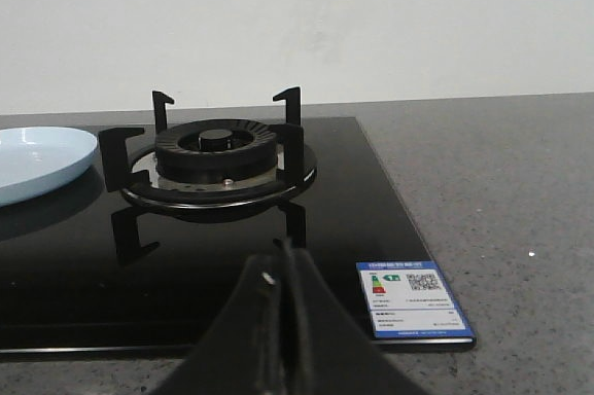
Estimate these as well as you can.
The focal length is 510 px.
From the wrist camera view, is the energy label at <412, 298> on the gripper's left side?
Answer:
no
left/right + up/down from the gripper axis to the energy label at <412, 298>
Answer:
Shift 70 millimeters right and 93 millimeters down.
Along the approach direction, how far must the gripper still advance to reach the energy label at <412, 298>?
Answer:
124 millimeters or so.
